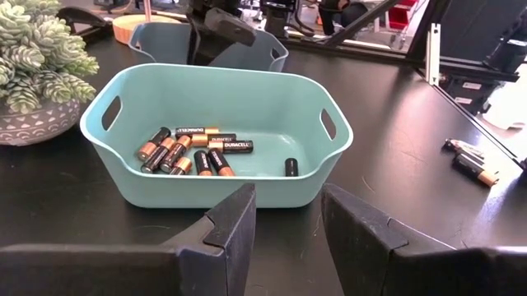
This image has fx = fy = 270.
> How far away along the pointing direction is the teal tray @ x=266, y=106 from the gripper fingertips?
Around 23.7 centimeters forward.
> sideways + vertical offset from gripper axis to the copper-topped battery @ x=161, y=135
Move the gripper 13.5 centimeters left and 3.5 centimeters down.
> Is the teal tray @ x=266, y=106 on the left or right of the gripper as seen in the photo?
Confirmed: left.
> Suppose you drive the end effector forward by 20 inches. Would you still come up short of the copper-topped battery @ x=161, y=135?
No.
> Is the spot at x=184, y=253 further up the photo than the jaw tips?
No.
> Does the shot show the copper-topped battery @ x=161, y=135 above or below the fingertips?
In the shot, the copper-topped battery @ x=161, y=135 is above the fingertips.
